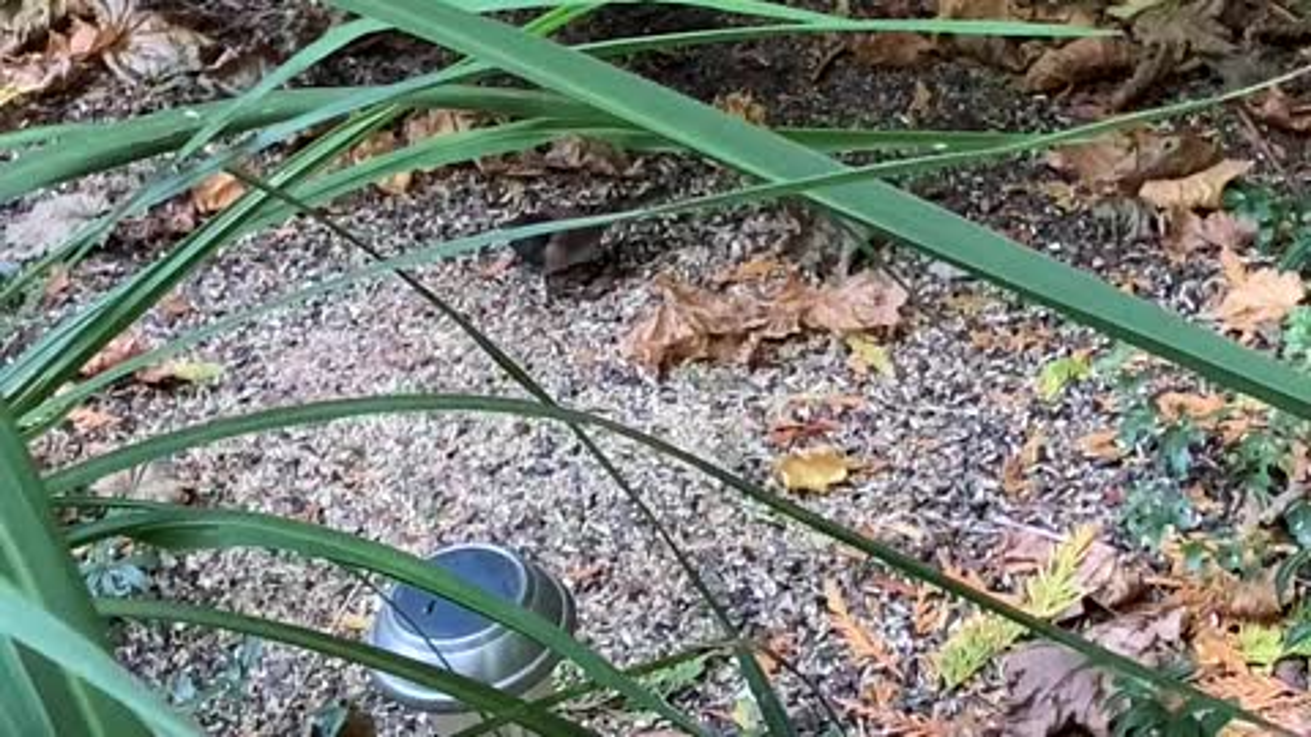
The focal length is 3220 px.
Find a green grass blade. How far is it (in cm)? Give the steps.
Location: (514, 233)
Edges: (1, 375), (1246, 91)
Apparent span = sqrt((1246 - 1)^2 + (375 - 91)^2) = 1277 px
True span ≈ 51.7 cm
Distance = focal length * true span / apparent span = 3220 * 51.7 / 1277 = 130.4 cm
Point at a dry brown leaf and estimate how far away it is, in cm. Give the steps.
Location: (757, 318)
Edges: (626, 339), (905, 296)
Apparent span = sqrt((905 - 626)^2 + (339 - 296)^2) = 282 px
True span ≈ 17.7 cm
Distance = focal length * true span / apparent span = 3220 * 17.7 / 282 = 202.1 cm
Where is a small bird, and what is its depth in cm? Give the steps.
Location: (558, 247)
Edges: (512, 244), (604, 249)
Apparent span = sqrt((604 - 512)^2 + (249 - 244)^2) = 92 px
True span ≈ 6.1 cm
Distance = focal length * true span / apparent span = 3220 * 6.1 / 92 = 213.5 cm
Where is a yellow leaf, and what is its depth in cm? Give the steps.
Location: (1194, 186)
Edges: (1143, 197), (1252, 165)
Apparent span = sqrt((1252 - 1143)^2 + (197 - 165)^2) = 114 px
True span ≈ 7.3 cm
Distance = focal length * true span / apparent span = 3220 * 7.3 / 114 = 206.2 cm
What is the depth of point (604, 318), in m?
2.067
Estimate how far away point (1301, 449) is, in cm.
187.6
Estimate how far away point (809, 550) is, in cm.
188.8
